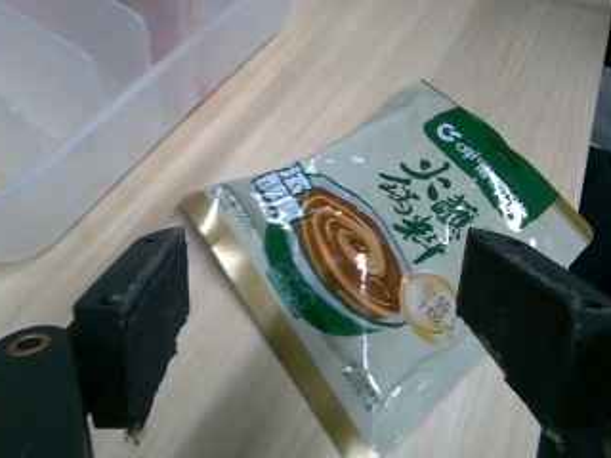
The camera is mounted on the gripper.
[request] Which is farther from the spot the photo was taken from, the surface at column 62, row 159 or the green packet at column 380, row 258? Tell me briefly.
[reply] The green packet at column 380, row 258 lies farther out.
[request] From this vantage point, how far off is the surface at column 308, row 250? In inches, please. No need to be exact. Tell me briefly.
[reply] The surface at column 308, row 250 sits about 6 in away.
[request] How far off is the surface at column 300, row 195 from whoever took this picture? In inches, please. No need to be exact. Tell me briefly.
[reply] Roughly 7 in from the viewpoint.
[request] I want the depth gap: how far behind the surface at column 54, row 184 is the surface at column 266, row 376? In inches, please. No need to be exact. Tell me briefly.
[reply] Around 1 in deeper.
